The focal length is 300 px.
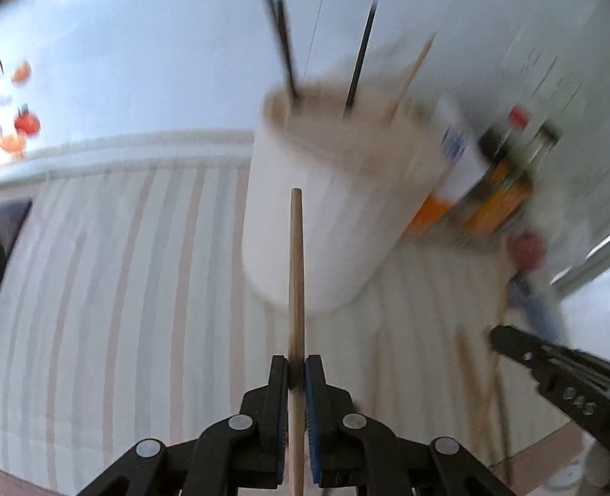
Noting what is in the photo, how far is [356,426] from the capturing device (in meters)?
0.071

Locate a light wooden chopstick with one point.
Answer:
(296,286)

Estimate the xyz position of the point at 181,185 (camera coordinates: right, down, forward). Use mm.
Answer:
(-174, -92, 394)

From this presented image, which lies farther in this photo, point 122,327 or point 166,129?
point 166,129

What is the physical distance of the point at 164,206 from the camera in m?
0.372

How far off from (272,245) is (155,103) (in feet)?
0.900

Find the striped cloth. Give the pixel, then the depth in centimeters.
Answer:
[121, 295], 29.8 centimeters

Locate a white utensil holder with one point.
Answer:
[331,208]

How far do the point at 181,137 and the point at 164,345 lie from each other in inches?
11.46

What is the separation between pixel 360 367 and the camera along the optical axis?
0.309m

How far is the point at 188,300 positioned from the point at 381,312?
0.228m

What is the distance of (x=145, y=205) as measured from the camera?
0.368 meters

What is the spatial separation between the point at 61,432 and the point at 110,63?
1.473 feet

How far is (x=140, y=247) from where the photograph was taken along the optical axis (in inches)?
13.16

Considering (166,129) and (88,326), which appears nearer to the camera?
(88,326)

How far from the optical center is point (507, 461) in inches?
10.77

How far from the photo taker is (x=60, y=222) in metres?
0.328

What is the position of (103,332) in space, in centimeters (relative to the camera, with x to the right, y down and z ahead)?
(-22.7, 8.8, 27.1)

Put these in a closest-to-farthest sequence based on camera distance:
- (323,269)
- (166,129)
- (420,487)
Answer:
(420,487)
(323,269)
(166,129)

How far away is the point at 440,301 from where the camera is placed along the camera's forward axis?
382 mm
